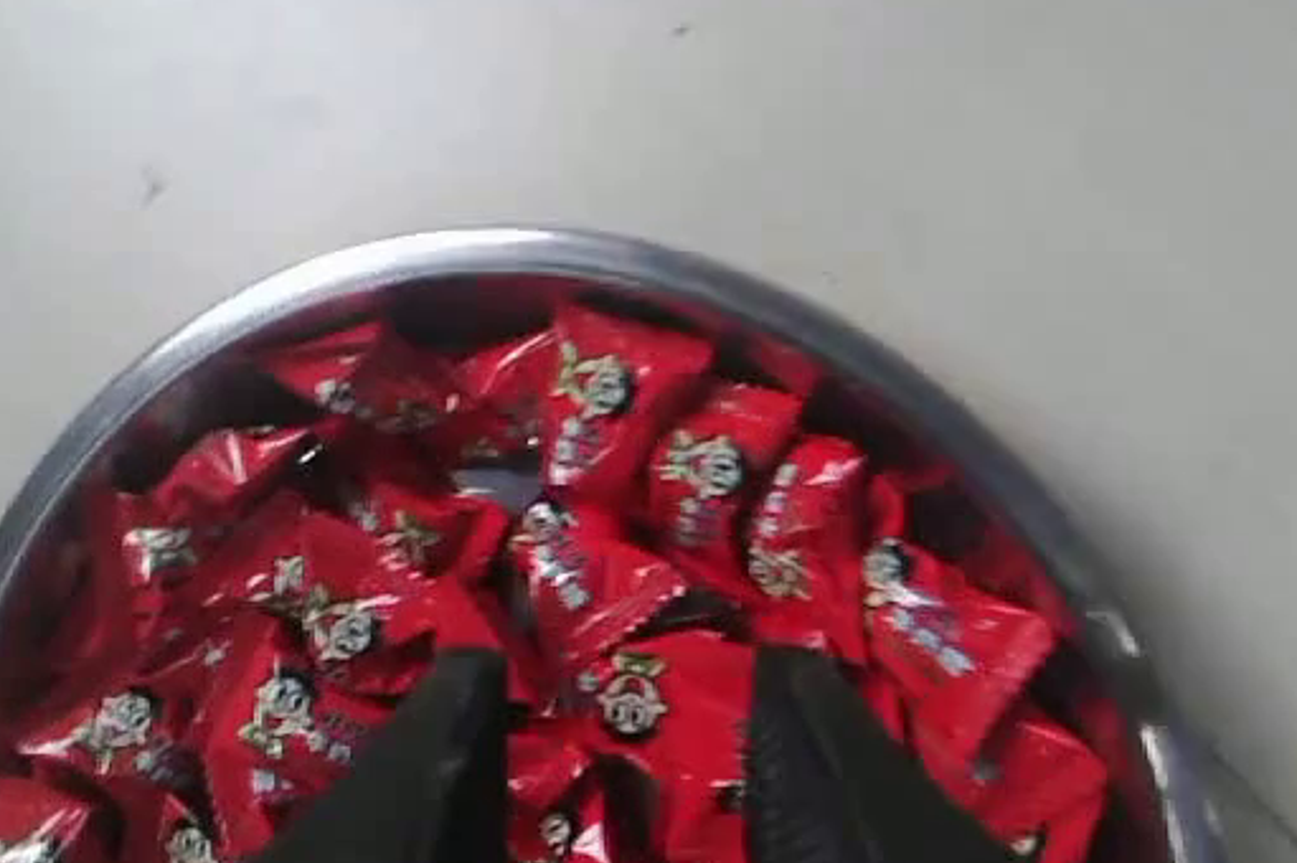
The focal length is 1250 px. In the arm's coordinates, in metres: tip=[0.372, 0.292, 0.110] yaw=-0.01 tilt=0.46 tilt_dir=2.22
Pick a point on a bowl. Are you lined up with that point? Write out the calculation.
Bowl: at (450, 288)
Spot straight below the gripper: (793, 584)
Offset right in the image ≈ -0.061 m
Offset up in the image ≈ 0.051 m
Image right, in the arm's axes = (cos(yaw), sin(yaw)) = (cos(-0.01), sin(-0.01)) = (1.000, -0.010)
Image up, in the arm's axes = (-sin(yaw), cos(yaw)) = (0.010, 1.000)
Move = offset right · image right + offset up · image up = -0.061 · (1.000, -0.010) + 0.051 · (0.010, 1.000) = (-0.060, 0.052) m
Target = tip + move = (0.372, 0.292) + (-0.060, 0.052) = (0.312, 0.344) m
Distance to move = √((-0.060)² + 0.052²) = 0.079 m
Lined up (within 0.02 m)? 0.079 ≥ 0.02, so no
